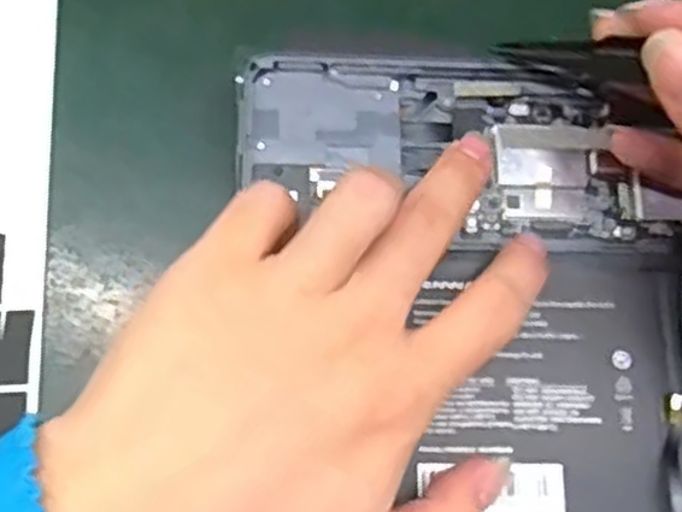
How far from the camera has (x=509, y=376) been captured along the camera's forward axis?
0.269 m

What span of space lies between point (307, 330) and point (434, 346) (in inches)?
1.46

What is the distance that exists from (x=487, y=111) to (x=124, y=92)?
0.125 meters

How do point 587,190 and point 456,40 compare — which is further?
point 456,40

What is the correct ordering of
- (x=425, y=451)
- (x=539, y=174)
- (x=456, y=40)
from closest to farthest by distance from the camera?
(x=425, y=451), (x=539, y=174), (x=456, y=40)

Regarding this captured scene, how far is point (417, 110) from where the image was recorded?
28.7cm

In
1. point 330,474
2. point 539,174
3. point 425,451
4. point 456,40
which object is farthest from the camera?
point 456,40

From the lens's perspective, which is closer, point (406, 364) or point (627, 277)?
point (406, 364)

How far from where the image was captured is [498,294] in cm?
24.1

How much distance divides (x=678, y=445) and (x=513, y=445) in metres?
0.049

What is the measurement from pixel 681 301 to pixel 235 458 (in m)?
0.156

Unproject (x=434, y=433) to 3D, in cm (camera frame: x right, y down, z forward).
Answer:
(2.8, 5.3, 26.2)

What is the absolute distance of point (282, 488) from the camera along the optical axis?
0.678 feet

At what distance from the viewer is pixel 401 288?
9.26 inches

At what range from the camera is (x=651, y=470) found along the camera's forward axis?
0.264m

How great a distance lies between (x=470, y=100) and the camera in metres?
0.290

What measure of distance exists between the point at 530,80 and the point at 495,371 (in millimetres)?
97

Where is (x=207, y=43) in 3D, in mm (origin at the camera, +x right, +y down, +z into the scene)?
(-48, -77, 315)

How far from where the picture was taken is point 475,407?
0.871 ft

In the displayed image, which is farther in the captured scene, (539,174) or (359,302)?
(539,174)

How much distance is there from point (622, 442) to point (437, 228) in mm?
88

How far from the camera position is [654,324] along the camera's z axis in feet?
0.911

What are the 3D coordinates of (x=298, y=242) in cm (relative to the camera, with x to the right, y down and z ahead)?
(-1.1, -0.3, 22.9)
